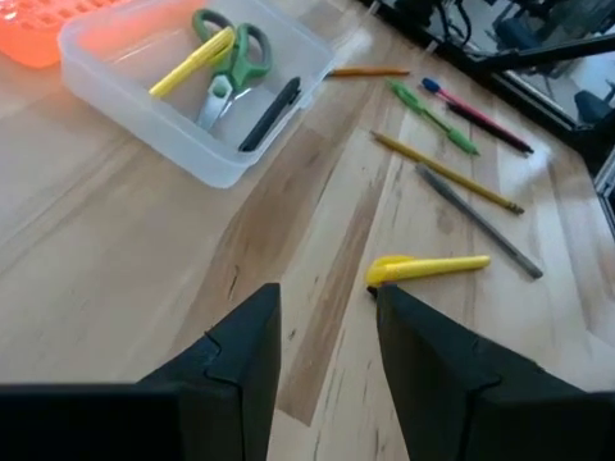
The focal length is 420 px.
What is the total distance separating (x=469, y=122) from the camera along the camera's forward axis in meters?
0.550

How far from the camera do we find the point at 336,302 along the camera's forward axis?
0.254m

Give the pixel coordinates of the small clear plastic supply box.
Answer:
(182, 128)

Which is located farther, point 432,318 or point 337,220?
point 337,220

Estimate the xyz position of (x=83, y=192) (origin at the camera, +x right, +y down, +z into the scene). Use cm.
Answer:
(-12.0, -2.0, 21.9)

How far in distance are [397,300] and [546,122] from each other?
0.721 meters

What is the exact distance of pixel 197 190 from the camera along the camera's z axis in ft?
0.847

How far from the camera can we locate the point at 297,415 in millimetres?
199

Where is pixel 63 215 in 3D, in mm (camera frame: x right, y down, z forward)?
(-123, -7, 206)

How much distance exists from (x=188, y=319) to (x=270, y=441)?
0.225ft

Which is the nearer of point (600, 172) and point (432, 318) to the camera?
point (432, 318)

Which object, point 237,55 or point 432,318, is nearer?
point 432,318

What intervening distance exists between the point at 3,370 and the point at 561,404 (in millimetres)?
185

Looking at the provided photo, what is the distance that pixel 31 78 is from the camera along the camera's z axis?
25.0cm

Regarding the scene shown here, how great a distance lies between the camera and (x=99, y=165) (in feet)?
0.770

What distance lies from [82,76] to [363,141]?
0.240m

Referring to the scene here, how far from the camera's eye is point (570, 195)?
0.557 m

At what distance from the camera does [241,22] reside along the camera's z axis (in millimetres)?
387
